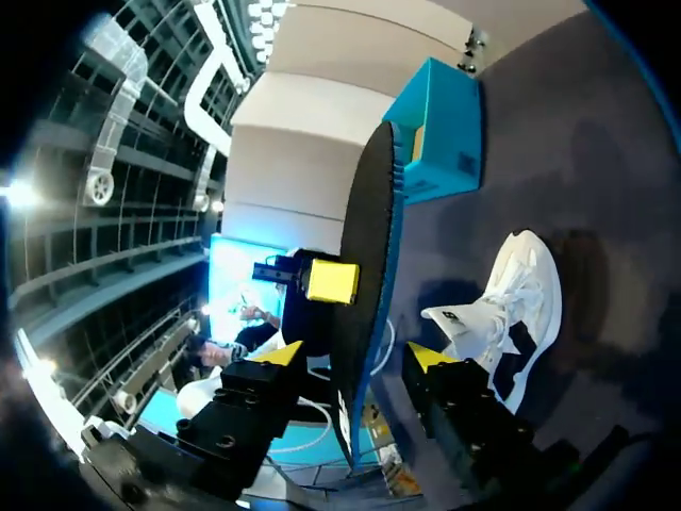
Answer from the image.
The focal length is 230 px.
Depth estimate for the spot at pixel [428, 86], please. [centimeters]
Around 32.6 centimeters
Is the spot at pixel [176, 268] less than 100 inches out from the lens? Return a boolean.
False
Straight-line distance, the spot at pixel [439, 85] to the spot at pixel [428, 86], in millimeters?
Around 32 millimeters
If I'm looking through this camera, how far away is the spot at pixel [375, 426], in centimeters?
Around 207.7 centimeters
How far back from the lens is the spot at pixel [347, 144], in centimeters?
Around 152.9 centimeters
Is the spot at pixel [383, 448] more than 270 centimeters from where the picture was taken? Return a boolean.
False
